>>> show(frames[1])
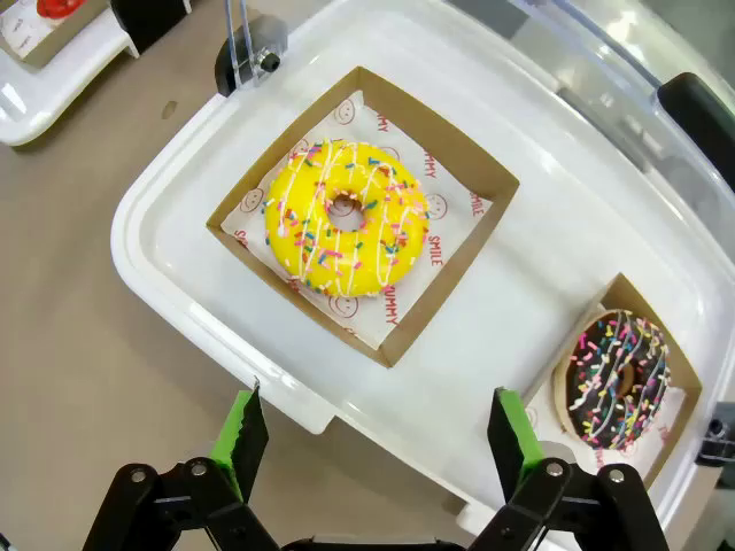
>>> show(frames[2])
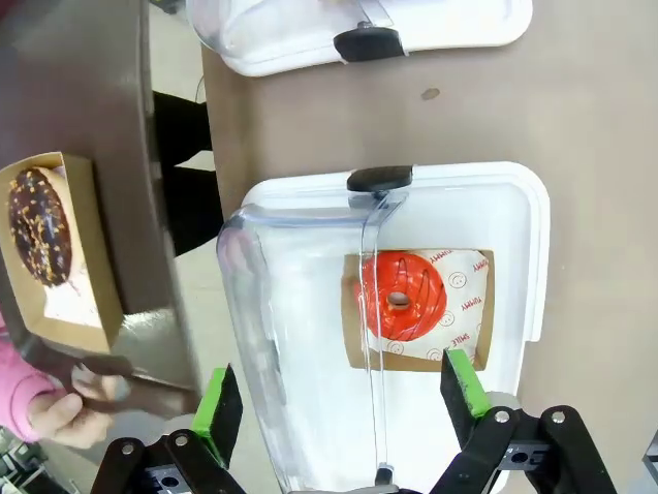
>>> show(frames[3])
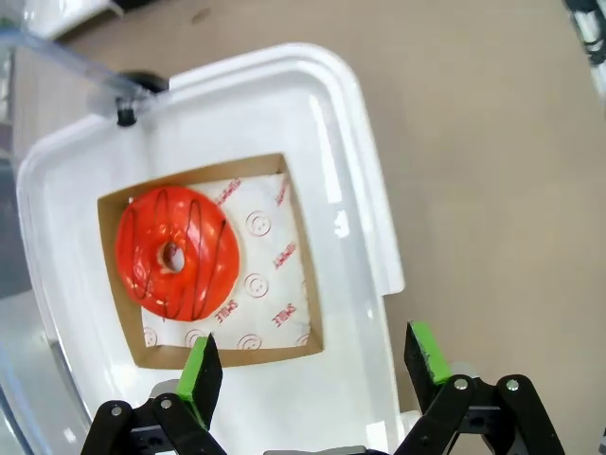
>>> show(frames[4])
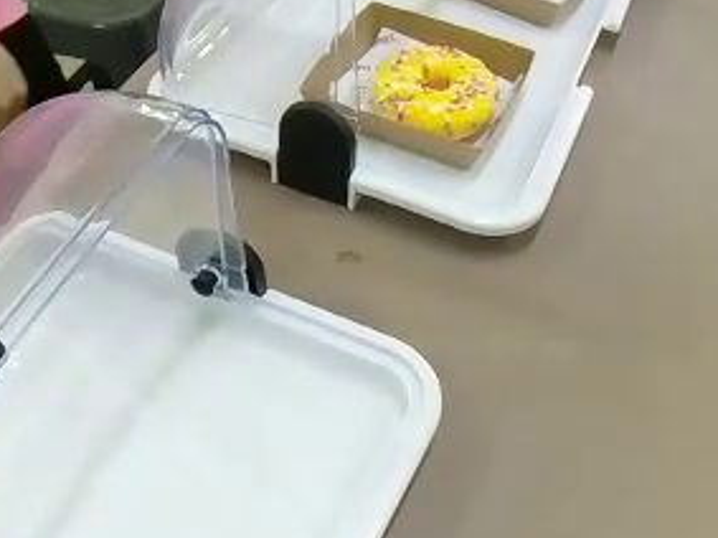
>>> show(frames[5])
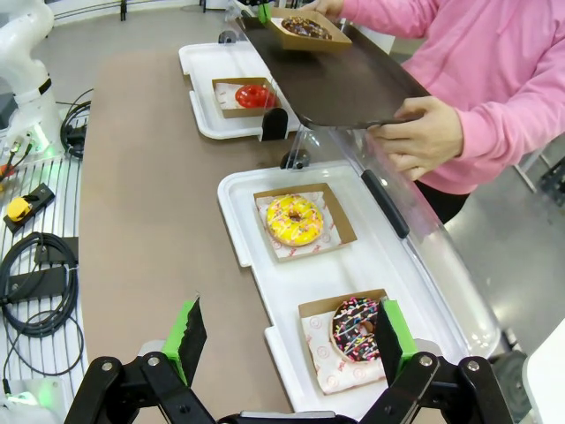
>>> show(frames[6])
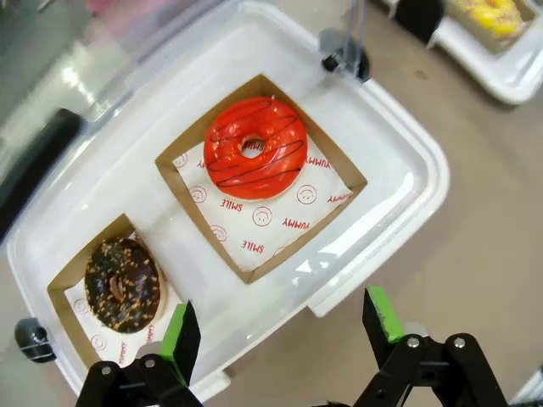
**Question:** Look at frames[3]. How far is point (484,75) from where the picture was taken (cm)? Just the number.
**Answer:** 22.8

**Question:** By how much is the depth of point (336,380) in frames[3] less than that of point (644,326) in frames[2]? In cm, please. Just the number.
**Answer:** 7.6

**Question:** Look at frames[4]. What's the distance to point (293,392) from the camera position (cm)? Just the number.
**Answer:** 52.8

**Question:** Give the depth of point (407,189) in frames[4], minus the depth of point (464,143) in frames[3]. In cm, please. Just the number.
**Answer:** 37.8

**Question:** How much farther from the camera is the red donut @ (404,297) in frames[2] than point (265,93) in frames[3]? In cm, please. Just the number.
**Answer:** 12.1

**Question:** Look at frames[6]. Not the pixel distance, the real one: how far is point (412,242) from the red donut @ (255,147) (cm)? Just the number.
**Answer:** 16.9

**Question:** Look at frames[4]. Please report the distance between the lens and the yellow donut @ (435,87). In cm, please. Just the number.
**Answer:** 68.2

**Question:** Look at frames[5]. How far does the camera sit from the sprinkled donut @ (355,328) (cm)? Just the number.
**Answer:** 41.1

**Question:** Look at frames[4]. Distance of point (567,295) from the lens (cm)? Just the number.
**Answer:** 59.8

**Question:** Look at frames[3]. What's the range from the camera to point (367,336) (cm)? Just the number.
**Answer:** 23.6

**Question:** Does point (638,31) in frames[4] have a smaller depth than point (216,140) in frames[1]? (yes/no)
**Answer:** no

